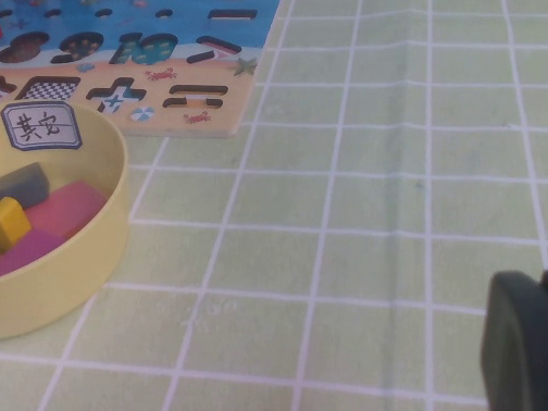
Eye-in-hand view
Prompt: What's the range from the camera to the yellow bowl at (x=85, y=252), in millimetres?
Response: 287 mm or so.

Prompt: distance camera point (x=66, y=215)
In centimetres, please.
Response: 33.6 cm, roughly.

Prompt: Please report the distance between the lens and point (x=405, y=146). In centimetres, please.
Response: I'd say 35.6 cm.

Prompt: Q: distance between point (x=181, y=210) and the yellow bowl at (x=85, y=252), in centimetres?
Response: They're about 6.7 cm apart.

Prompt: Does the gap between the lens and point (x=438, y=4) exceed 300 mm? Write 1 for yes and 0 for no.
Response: 1

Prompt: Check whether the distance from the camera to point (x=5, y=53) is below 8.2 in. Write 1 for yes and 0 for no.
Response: 0

